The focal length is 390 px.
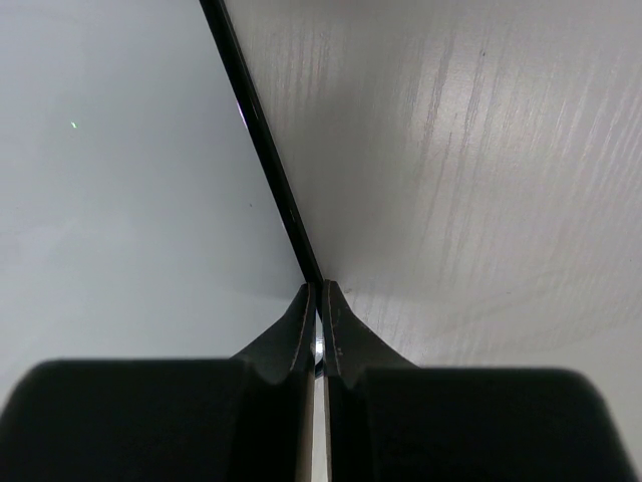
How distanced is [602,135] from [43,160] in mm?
179

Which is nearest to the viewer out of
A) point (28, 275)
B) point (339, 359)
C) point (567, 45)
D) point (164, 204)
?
point (339, 359)

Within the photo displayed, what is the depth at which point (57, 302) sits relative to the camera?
16.1 cm

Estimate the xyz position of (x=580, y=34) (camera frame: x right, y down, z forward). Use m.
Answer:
(0.068, -0.056, 0.103)

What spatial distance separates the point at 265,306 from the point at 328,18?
0.328 feet

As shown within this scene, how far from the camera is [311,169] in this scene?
126 millimetres

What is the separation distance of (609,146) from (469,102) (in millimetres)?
44

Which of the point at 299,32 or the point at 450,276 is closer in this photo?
the point at 299,32

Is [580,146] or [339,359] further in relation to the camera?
[580,146]

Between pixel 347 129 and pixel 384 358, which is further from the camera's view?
pixel 347 129

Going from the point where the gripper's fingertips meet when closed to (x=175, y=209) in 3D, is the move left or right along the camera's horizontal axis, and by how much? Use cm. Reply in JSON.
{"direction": "left", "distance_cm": 5.0}

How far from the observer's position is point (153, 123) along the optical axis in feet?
0.405

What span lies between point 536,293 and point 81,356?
0.629ft

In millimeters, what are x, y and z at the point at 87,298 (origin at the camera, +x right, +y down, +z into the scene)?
(-96, 21, 159)

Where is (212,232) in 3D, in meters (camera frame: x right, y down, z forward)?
(-0.039, -0.005, 0.139)

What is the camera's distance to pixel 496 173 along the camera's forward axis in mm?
121

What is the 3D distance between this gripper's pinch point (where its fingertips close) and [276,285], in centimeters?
1.6

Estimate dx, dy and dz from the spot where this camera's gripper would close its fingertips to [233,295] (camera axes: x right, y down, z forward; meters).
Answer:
(-0.033, 0.001, 0.002)

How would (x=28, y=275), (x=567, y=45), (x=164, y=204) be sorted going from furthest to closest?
(x=28, y=275)
(x=164, y=204)
(x=567, y=45)

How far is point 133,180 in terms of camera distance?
0.133 m

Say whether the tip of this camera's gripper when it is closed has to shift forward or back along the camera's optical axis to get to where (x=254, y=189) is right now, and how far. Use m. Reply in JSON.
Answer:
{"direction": "back", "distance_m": 0.019}

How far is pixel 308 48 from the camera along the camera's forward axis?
110 millimetres

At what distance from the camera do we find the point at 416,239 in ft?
0.440

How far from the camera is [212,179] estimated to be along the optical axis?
0.130 metres

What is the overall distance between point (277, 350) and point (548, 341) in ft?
0.385

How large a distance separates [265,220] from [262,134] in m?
0.029

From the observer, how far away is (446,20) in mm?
104
